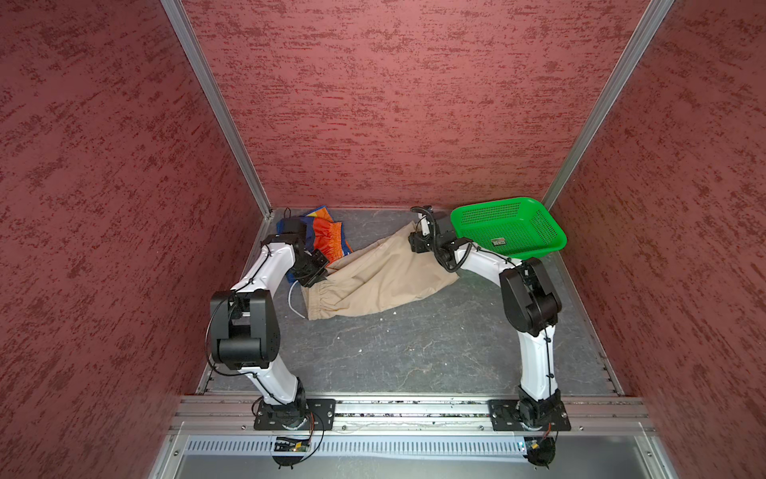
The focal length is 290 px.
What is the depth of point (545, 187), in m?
1.196
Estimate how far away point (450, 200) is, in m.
1.231
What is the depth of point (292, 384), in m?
0.644
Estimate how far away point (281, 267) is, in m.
0.598
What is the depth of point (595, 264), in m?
0.967
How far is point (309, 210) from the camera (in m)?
1.228
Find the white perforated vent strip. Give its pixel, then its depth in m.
(356, 448), 0.713 m
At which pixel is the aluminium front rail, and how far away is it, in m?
(631, 414), 0.776 m
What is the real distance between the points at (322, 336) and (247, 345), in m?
0.438
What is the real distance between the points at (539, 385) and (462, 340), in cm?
28.2
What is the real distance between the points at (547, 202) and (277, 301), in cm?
112.0
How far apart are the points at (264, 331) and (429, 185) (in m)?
0.865
